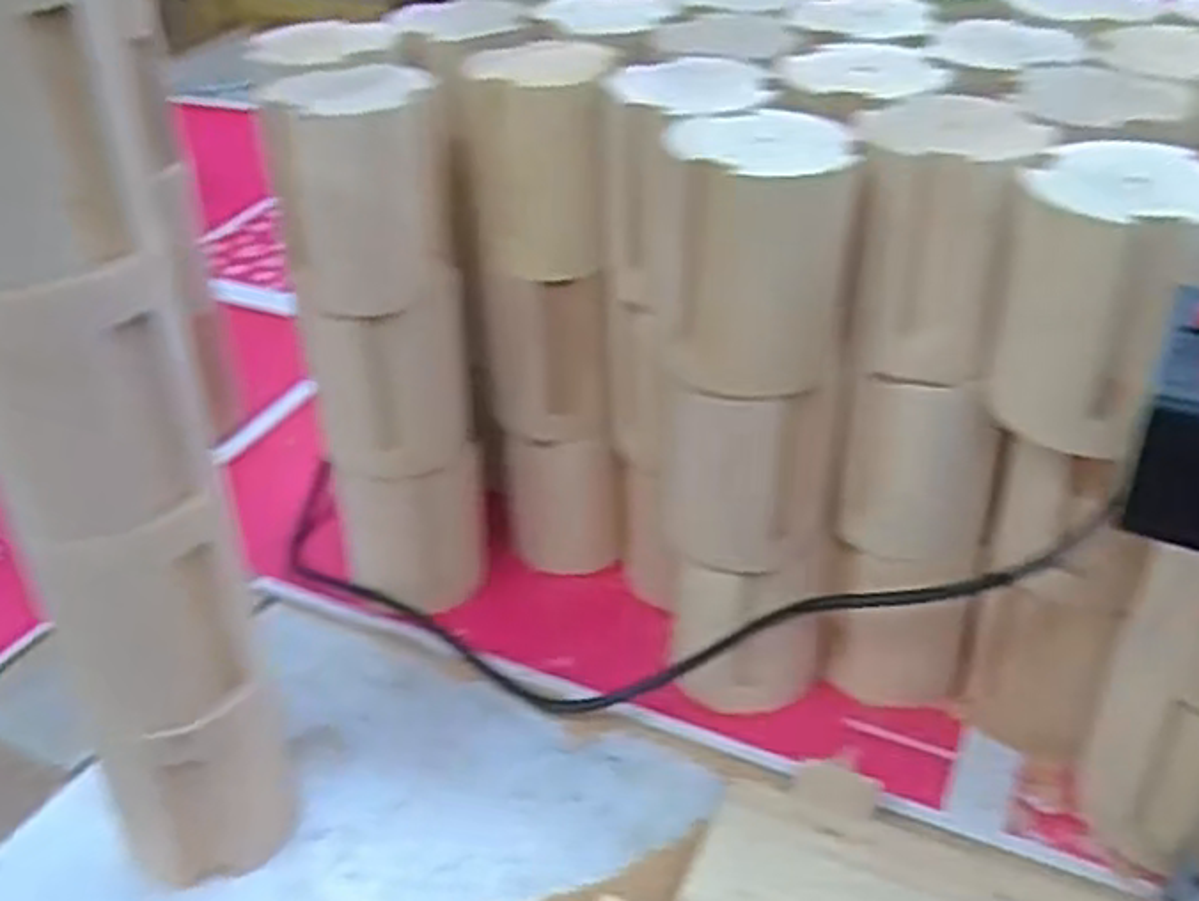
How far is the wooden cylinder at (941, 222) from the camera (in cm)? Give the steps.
Opposite edges: (954, 95), (954, 385)
Physical size ≈ 12.7 cm
Apparent size = 385 − 95 = 290 px
Focal length ≈ 1170 px
Depth = focal length × physical size ÷ apparent size = 1170 × 12.7 ÷ 290 = 51.2 cm
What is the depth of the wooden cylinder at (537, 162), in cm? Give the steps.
Opposite edges: (537, 41), (537, 282)
Physical size ≈ 12.3 cm
Apparent size = 282 − 41 = 241 px
Depth = focal length × physical size ÷ apparent size = 1170 × 12.3 ÷ 241 = 59.7 cm
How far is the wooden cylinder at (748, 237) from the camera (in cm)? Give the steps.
Opposite edges: (761, 109), (759, 398)
Physical size ≈ 12.3 cm
Apparent size = √((761 − 759)² + (398 − 109)²) = 289 px
Depth = focal length × physical size ÷ apparent size = 1170 × 12.3 ÷ 289 = 49.8 cm
